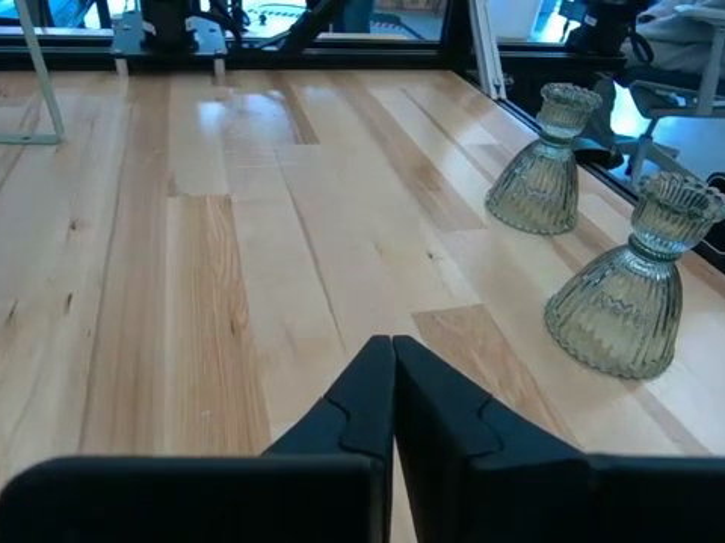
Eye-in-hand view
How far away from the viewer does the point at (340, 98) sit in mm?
557 mm
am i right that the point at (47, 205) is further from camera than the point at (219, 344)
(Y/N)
Y
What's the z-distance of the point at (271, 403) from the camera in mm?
225 mm
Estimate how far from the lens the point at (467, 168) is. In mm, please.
444 mm
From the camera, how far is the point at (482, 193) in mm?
407 mm
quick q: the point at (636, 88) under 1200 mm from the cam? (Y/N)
N
